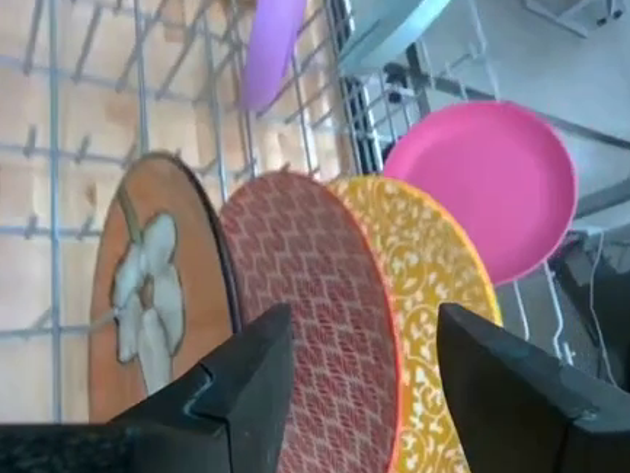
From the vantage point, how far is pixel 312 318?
0.848 ft

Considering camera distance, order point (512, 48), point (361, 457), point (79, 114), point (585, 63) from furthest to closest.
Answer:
point (585, 63) > point (512, 48) > point (79, 114) > point (361, 457)

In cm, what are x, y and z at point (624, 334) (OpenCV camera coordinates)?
(134.4, 42.3, 198.3)

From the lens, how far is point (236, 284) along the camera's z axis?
166mm

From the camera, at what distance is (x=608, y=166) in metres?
2.743

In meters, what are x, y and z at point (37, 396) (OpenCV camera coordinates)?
(-0.187, 0.108, 0.325)

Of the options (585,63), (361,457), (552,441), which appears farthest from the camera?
(585,63)

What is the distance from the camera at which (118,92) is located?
427 millimetres

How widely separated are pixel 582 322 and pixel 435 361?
7.139 feet

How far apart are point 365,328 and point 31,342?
250mm

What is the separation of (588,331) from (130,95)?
224.3cm

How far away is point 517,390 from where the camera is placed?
6.9 centimetres

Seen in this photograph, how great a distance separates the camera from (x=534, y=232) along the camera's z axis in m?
0.450

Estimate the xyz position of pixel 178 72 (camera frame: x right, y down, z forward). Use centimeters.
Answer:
(-13.1, -15.8, 46.1)

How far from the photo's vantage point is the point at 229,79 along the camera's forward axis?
1.612 ft

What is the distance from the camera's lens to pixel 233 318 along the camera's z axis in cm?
15.9

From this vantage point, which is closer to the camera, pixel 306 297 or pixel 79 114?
pixel 306 297

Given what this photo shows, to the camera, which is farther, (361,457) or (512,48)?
(512,48)

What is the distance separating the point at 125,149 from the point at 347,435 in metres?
0.306

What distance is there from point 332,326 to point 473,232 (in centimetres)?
28.6

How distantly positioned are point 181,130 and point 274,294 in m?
0.230

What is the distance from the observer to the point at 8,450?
35mm
